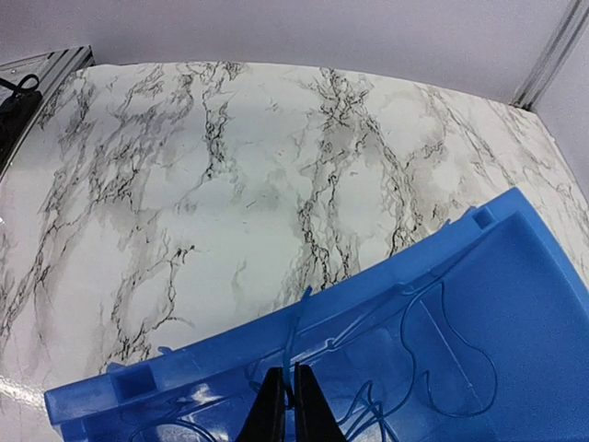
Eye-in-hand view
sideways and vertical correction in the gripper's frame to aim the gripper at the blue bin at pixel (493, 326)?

right 116 mm / down 31 mm

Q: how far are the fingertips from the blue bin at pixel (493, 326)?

~128 mm

